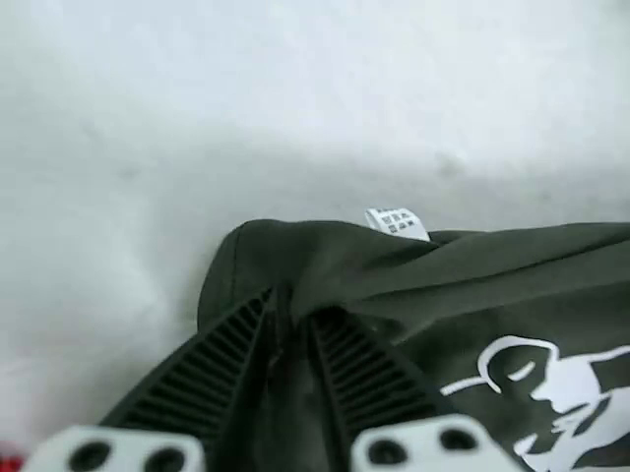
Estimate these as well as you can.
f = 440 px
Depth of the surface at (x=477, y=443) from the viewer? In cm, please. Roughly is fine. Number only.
7
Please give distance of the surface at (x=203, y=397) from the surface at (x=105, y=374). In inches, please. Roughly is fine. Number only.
6
